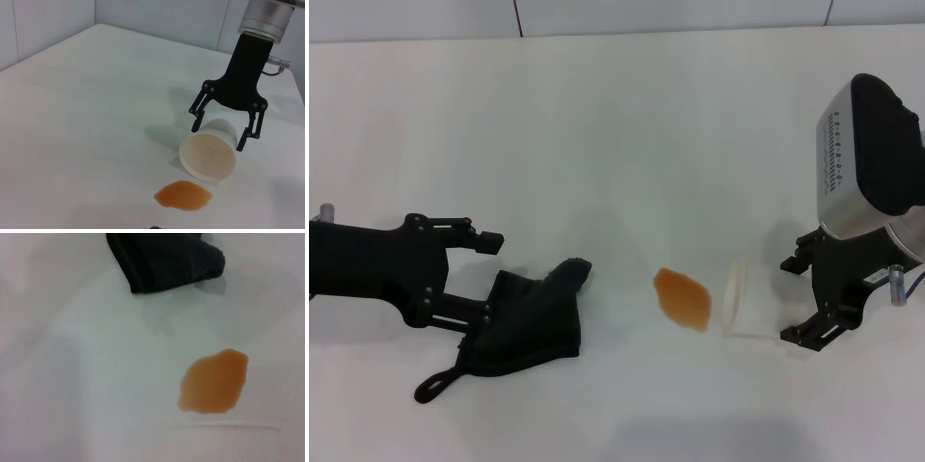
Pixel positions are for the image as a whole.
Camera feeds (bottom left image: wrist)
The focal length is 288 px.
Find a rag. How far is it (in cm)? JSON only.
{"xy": [167, 259], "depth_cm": 26.9}
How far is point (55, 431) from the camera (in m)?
0.220
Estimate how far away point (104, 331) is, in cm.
25.6
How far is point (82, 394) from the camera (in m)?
0.233
